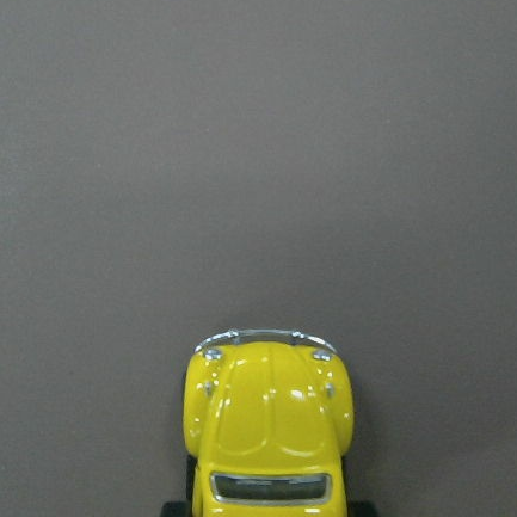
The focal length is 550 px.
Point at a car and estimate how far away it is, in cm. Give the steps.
Location: (269, 410)
Edge pixels: (183, 423), (354, 423)
Apparent size = 354 - 183 = 171 px
Physical size ≈ 4.4 cm
Distance from the camera = focal length × physical size / apparent size = 550 × 4.4 / 171 = 14.2 cm
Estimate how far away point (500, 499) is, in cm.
16.6
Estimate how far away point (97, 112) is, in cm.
20.4
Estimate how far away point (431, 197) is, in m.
0.20
